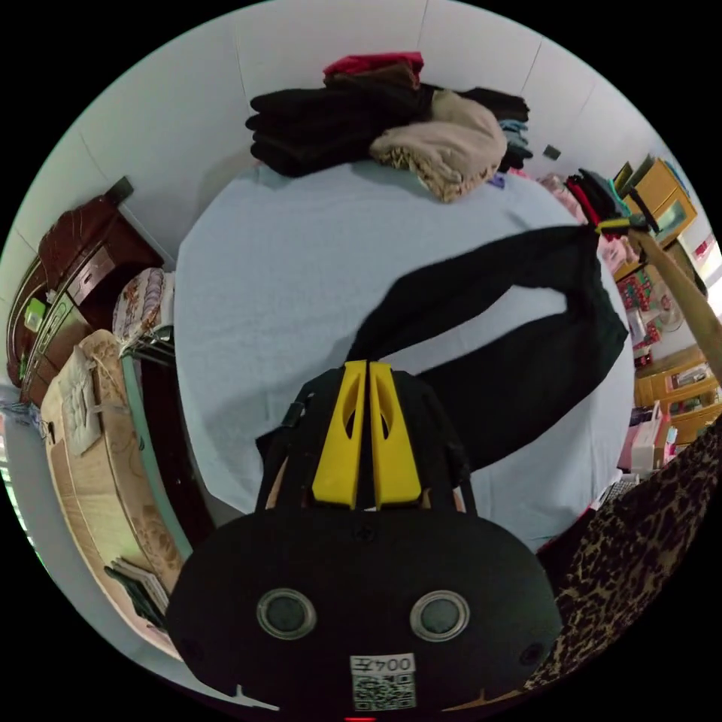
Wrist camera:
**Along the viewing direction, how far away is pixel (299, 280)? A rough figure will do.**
About 30 cm.

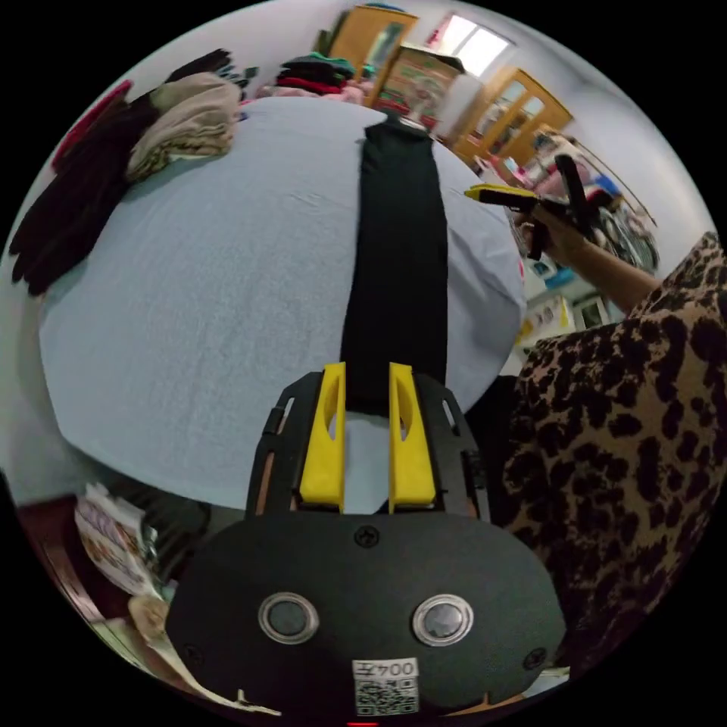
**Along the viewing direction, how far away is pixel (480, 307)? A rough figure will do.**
About 34 cm.

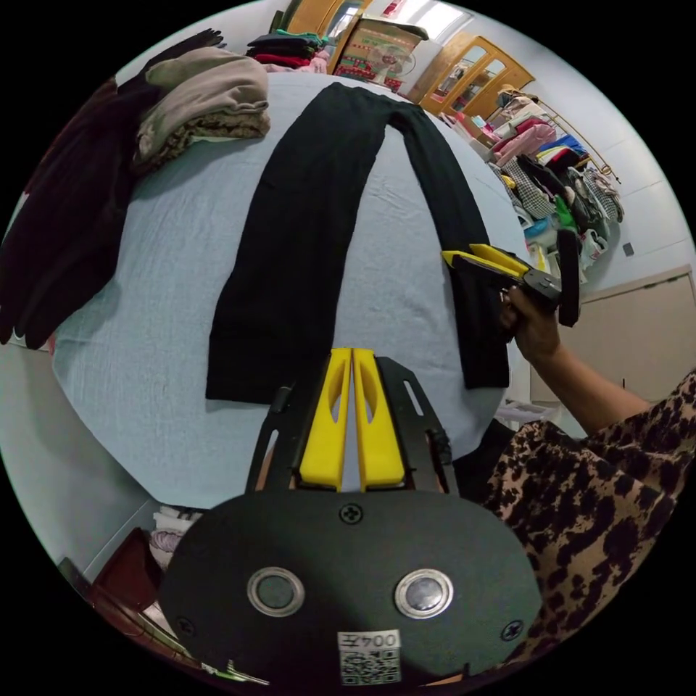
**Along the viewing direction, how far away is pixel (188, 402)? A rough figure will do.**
About 18 cm.

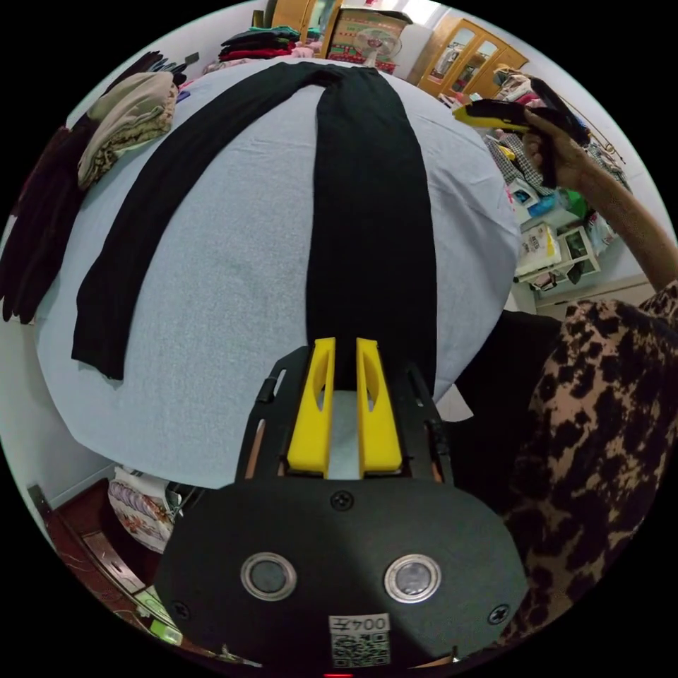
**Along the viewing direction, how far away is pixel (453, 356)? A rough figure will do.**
About 22 cm.

